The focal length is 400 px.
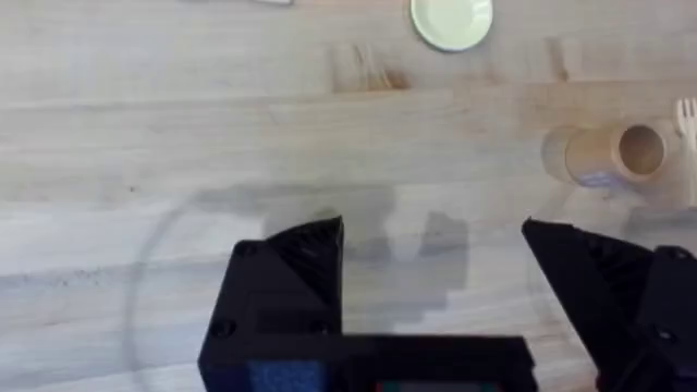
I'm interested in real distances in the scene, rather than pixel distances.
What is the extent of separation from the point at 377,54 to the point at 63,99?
0.27 meters

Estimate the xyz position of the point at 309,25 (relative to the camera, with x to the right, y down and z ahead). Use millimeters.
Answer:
(-32, -159, 361)

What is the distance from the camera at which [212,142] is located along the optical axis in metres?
0.34

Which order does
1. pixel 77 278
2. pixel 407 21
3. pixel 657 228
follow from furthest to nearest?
pixel 657 228 > pixel 407 21 > pixel 77 278

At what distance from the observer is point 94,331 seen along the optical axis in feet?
1.07

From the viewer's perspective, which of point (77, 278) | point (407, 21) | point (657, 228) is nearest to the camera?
point (77, 278)

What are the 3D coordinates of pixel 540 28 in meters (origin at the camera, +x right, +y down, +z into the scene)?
(0.194, -0.170, 0.394)

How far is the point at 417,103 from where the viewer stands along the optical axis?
0.37 m

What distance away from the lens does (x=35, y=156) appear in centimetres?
32.4

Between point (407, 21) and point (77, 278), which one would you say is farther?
point (407, 21)

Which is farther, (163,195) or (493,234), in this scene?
(493,234)

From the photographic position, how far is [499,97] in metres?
0.39

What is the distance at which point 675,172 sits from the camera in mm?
409

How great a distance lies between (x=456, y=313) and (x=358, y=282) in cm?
9.8

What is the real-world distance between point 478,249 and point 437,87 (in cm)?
15.9

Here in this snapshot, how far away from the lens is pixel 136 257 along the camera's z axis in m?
0.33

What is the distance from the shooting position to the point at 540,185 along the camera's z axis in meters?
0.39

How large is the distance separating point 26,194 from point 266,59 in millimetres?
226

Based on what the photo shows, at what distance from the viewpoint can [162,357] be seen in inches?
13.12

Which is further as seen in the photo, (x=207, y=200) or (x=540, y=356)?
(x=540, y=356)

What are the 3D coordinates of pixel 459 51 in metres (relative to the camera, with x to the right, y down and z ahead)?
(0.109, -0.142, 0.380)

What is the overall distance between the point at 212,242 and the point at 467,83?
27.8 cm

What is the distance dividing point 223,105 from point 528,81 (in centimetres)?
29.2
